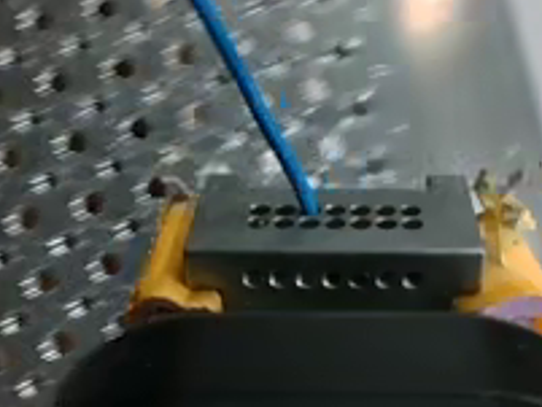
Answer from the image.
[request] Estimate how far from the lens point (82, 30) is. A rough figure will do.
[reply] Approximately 259 millimetres
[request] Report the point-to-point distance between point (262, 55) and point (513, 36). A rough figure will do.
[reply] Approximately 86 millimetres
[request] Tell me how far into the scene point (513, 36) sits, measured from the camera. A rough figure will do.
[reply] Approximately 268 millimetres
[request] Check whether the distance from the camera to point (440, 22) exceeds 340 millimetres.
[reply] No
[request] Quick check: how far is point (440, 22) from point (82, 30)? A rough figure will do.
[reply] Approximately 117 millimetres
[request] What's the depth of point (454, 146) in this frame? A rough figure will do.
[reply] Approximately 266 millimetres
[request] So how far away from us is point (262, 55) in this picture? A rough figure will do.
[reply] Approximately 263 millimetres
